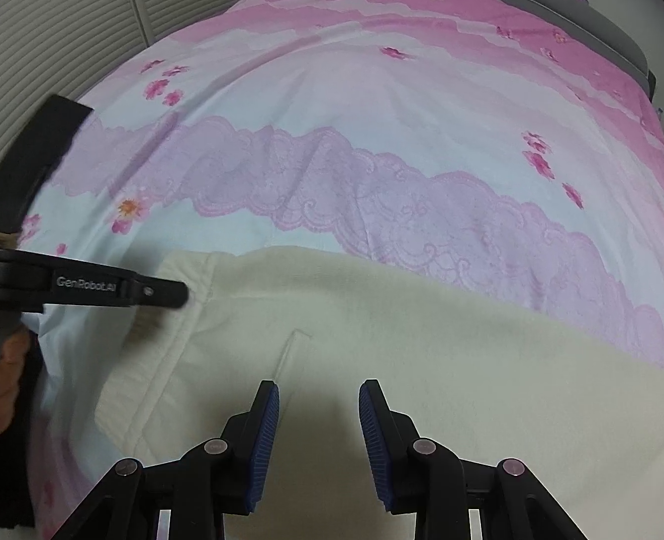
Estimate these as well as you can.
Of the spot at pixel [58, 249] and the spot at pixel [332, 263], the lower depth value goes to the spot at pixel [332, 263].
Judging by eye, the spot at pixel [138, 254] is 24.7 cm from the camera.
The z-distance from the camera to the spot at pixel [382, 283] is 18.7 cm.
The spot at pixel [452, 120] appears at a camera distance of 29.8 cm.
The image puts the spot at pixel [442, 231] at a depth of 23.6 cm.
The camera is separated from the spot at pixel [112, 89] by 41.4 cm.
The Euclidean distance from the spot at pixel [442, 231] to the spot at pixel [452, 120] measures 15.8 cm.
